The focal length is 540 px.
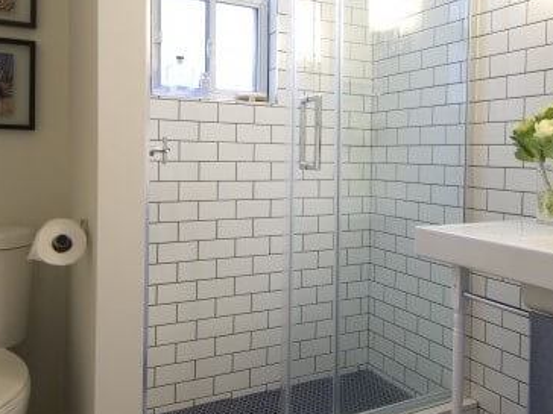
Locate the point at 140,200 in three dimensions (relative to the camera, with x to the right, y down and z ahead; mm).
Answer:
(-381, -22, 1611)

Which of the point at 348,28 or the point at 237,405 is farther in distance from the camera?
the point at 237,405

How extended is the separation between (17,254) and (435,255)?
153 centimetres

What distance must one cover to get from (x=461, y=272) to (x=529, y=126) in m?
0.53

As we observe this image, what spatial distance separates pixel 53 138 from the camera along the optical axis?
7.76 feet

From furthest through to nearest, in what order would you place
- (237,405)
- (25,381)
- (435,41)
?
(237,405), (435,41), (25,381)

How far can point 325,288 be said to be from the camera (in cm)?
219

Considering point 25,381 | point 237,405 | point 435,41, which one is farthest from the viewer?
point 237,405

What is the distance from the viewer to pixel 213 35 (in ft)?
8.29

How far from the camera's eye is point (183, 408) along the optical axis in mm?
2563

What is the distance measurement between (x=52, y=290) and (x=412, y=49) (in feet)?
5.98

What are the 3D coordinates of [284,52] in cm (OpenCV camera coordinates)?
(4, -74, 254)

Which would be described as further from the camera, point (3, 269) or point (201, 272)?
point (201, 272)

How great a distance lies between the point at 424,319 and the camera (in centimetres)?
231

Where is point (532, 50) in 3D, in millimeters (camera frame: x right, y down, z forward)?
(945, -576, 1863)

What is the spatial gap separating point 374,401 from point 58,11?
80.9 inches

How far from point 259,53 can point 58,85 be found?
2.95 feet

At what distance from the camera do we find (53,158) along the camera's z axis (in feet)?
7.79

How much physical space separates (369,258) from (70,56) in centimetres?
149

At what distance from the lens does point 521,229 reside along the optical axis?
1572 millimetres

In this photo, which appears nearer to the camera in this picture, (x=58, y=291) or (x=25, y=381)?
(x=25, y=381)

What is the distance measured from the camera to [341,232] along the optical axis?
215cm

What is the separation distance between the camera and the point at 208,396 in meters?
2.61
